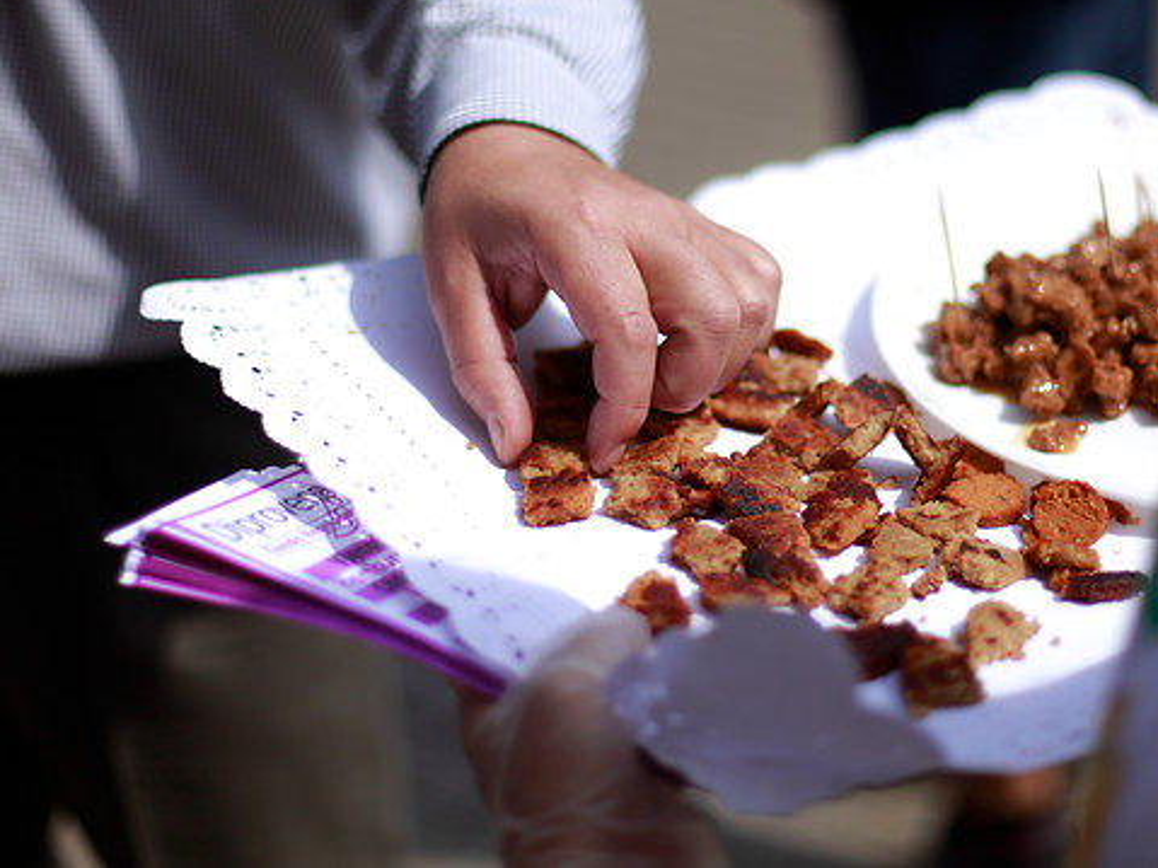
Input: How much distance lies between the crouton piece at (1098,586) and the stack of flyers at (296,569), point to point? Give it in inches. Format: JSON
Output: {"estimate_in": 8.1}
Input: What is the length of the crouton piece at (1098,586) at its widest or tallest, whichever is longer? Give it in inches. Format: JSON
Output: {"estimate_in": 1.0}
Input: Give me the depth of the crouton piece at (1098,586). Give it in inches. Format: JSON
Output: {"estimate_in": 17.5}
